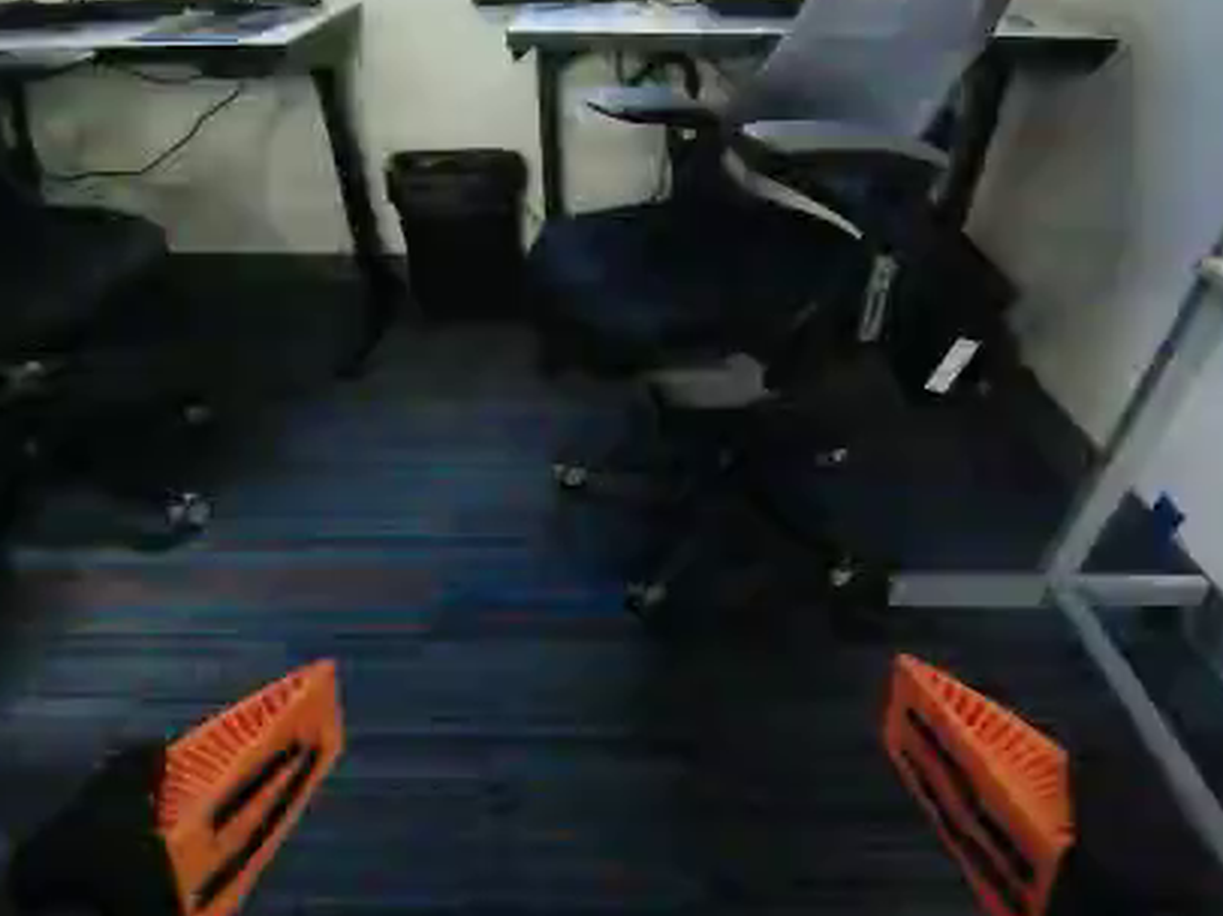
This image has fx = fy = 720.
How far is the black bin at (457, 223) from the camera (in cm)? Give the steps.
Real size ≈ 45.4 cm
Opposite edges: (457, 152), (457, 317)
Size in pixels = 317 − 152 = 165 px
Distance from the camera = focal length × real size / size in pixels = 720 × 45.4 / 165 = 198.1 cm
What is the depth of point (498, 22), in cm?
190.7
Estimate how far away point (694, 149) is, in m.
1.29
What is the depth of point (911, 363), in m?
1.90
